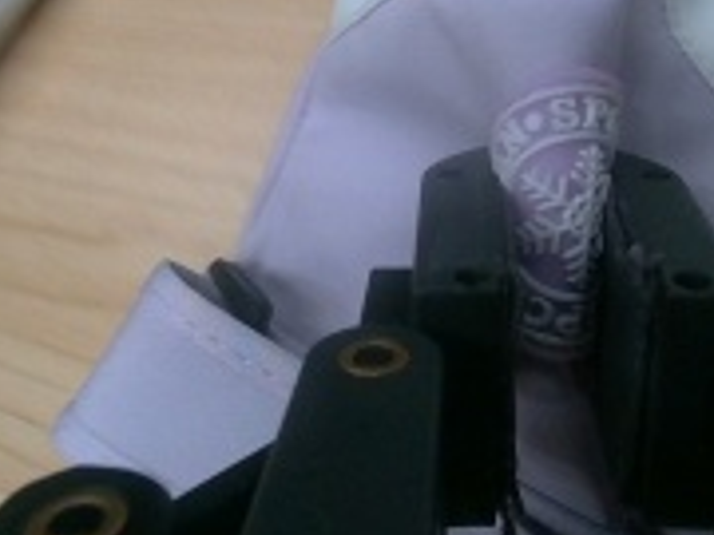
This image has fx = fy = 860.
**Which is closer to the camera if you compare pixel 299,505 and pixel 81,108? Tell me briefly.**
pixel 299,505

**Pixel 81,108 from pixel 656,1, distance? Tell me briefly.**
About 6.8 in apart.

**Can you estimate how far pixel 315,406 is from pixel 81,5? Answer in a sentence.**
It's about 8.3 in.

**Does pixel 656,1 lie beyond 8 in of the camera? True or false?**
false

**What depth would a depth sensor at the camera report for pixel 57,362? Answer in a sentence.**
It's roughly 7.9 in from the lens.

